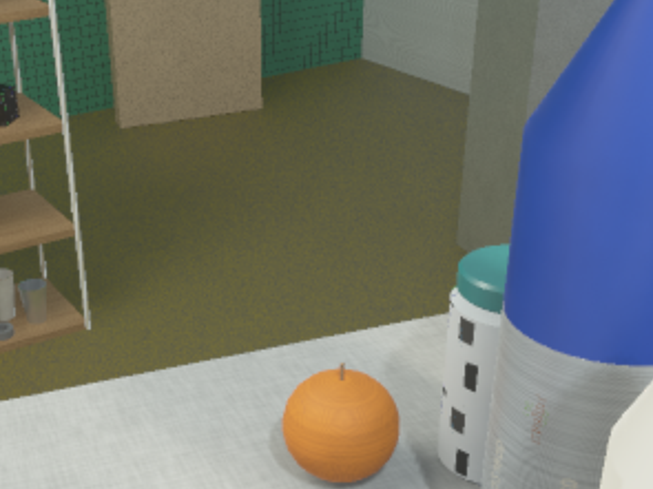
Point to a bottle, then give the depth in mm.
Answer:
(612, 255), 396 mm

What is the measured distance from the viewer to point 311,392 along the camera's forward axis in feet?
1.866

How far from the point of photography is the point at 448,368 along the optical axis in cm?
57.6

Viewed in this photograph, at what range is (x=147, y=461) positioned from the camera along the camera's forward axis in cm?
59.9

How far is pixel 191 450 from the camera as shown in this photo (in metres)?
0.611

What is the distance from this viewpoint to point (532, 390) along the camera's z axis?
1.430 ft

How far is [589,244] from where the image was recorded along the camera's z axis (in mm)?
398
